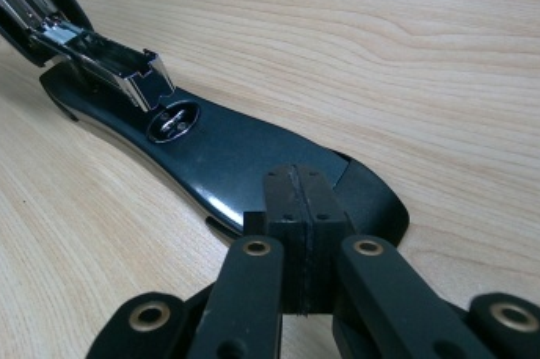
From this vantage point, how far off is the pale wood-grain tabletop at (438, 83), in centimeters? Approximately 15.7 centimeters
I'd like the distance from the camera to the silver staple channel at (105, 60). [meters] Approximately 0.158 meters
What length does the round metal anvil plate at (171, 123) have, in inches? Approximately 1.0 inches
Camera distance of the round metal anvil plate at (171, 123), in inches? Approximately 6.4 inches
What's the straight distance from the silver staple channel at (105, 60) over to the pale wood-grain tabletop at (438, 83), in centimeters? Approximately 15.5 centimeters
